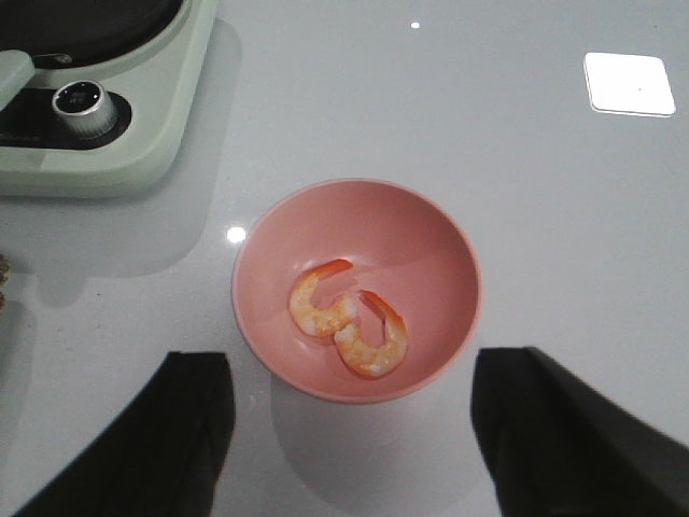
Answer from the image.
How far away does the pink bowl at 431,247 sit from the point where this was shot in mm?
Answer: 322
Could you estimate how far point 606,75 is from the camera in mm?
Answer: 448
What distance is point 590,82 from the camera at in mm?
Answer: 445
